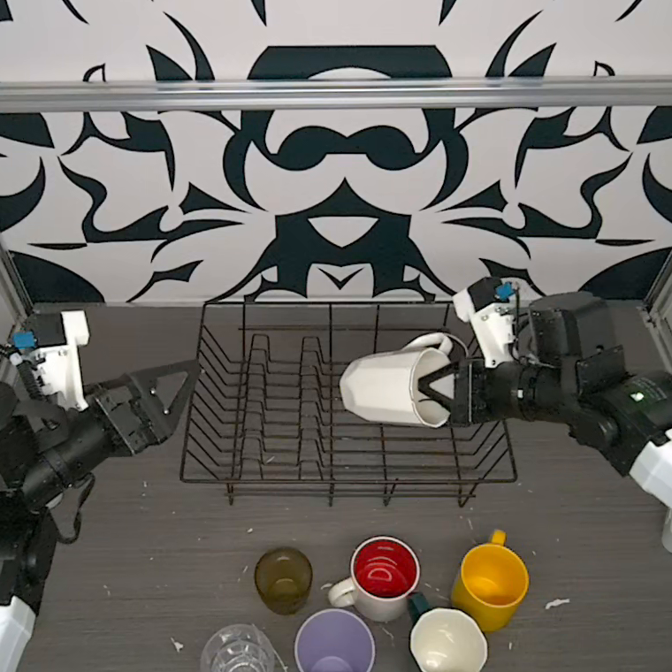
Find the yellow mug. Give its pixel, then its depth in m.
(492, 578), 0.882 m
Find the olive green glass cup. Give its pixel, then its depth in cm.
(283, 578), 89.2 cm
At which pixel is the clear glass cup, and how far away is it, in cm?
(237, 660), 83.6 cm
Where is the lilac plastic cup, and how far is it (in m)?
(335, 648), 0.733 m
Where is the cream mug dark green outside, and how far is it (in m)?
(448, 649), 0.842 m
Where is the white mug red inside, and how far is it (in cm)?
(385, 569), 89.7 cm
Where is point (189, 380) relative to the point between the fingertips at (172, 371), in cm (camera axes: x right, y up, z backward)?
2.6, -0.8, 4.9
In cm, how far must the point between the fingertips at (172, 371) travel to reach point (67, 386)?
11.1
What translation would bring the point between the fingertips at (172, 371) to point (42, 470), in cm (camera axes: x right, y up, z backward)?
-8.6, -8.4, 11.3
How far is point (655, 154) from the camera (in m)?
1.050
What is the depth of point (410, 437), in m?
1.032
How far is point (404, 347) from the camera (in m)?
0.782
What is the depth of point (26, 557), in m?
0.507
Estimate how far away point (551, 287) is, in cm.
126.0
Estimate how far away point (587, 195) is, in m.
1.113
